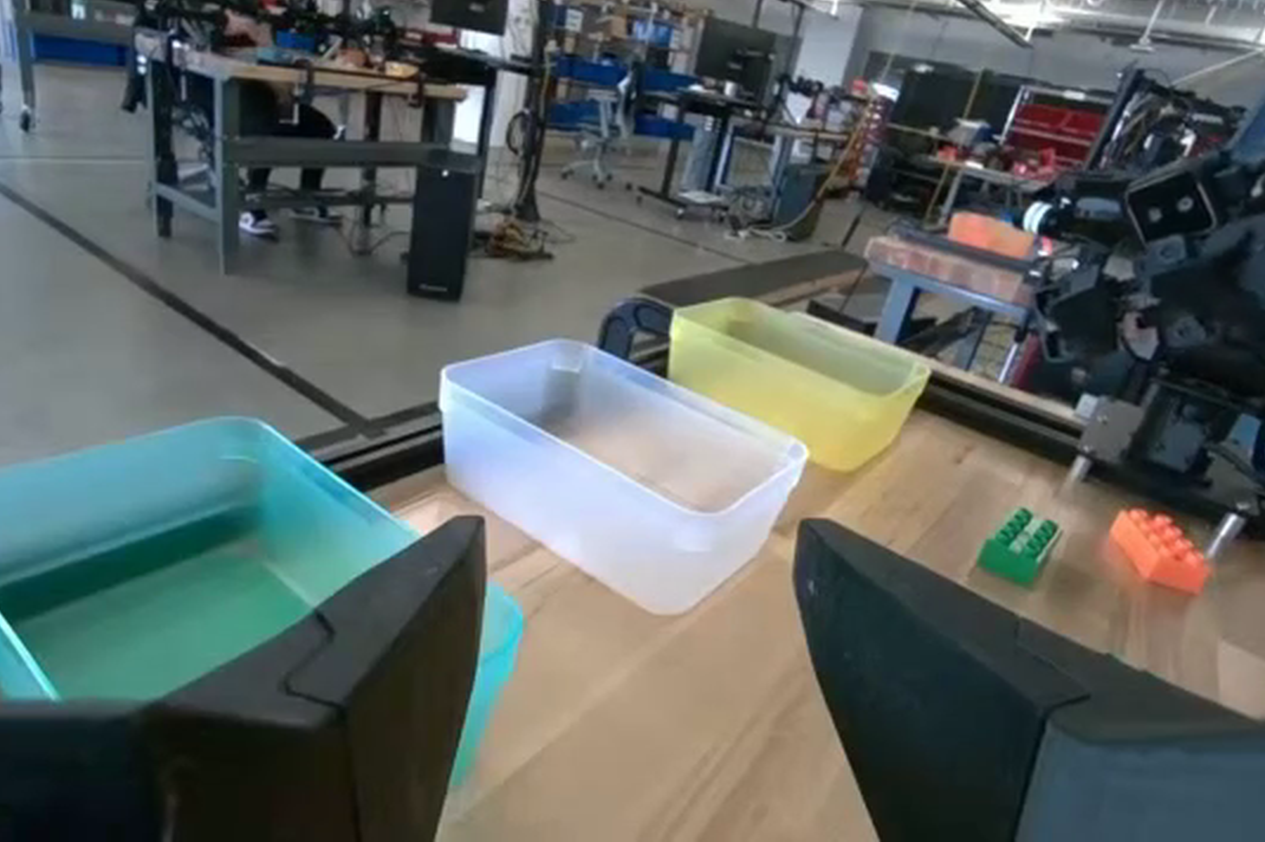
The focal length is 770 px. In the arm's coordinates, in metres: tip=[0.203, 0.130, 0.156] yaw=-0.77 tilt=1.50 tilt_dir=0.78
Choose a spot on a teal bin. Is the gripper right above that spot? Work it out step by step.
Teal bin: at (135, 554)
Spot straight below the gripper: below the picture
Gap right in the picture ~ -0.179 m
Gap up in the picture ~ 0.182 m
Picture right, in the arm's axes = (cos(yaw), sin(yaw)) = (cos(-0.77), sin(-0.77)) = (0.718, -0.696)
Picture up, in the arm's axes = (-sin(yaw), cos(yaw)) = (0.696, 0.718)
Move = gap right * picture right + gap up * picture up = -0.179 * (0.718, -0.696) + 0.182 * (0.696, 0.718) = (-0.002, 0.255) m
Target = tip + move = (0.203, 0.130) + (-0.002, 0.255) = (0.201, 0.385) m
Length of the move = sqrt((-0.002)**2 + 0.255**2) = 0.255 m
Lined up (within 0.02 m)? 0.255 >= 0.02, so no
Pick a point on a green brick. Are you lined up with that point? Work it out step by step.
Green brick: at (1017, 547)
Spot straight below the gripper: below the picture
Gap right in the picture ~ 0.287 m
Gap up in the picture ~ 0.303 m
Picture right, in the arm's axes = (cos(yaw), sin(yaw)) = (cos(-0.77), sin(-0.77)) = (0.718, -0.696)
Picture up, in the arm's axes = (-sin(yaw), cos(yaw)) = (0.696, 0.718)
Move = gap right * picture right + gap up * picture up = 0.287 * (0.718, -0.696) + 0.303 * (0.696, 0.718) = (0.417, 0.018) m
Target = tip + move = (0.203, 0.130) + (0.417, 0.018) = (0.620, 0.148) m
Length of the move = sqrt(0.417**2 + 0.018**2) = 0.417 m
Lined up (within 0.02 m)? 0.417 >= 0.02, so no
